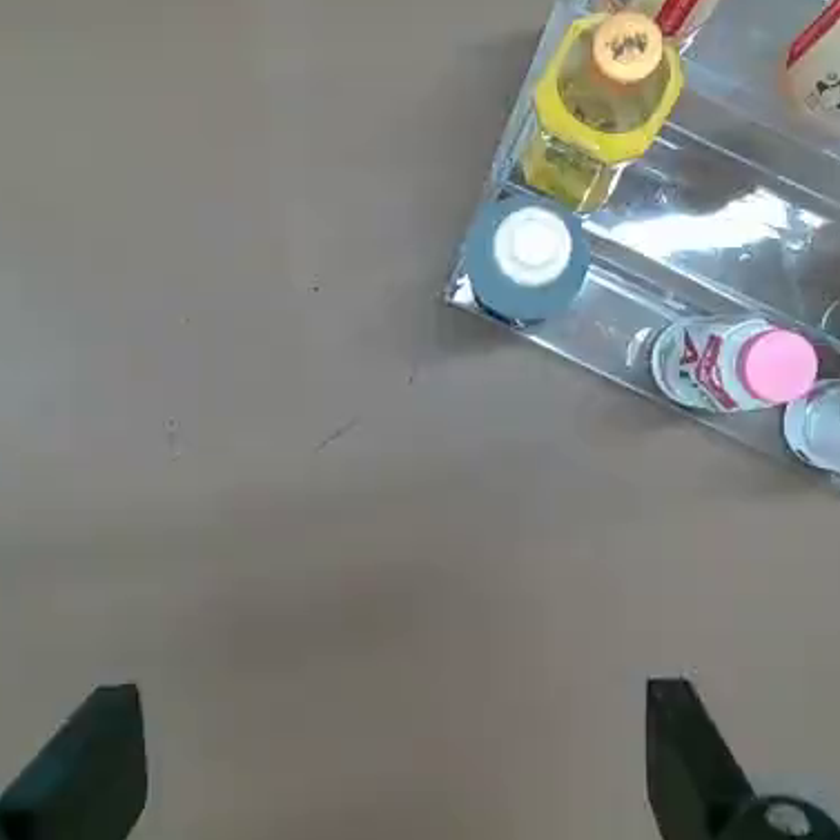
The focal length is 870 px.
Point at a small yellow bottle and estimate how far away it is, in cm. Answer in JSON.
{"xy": [609, 90], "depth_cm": 35.8}
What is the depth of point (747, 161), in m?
0.54
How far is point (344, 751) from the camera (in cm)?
68.0
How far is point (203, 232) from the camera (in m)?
0.67
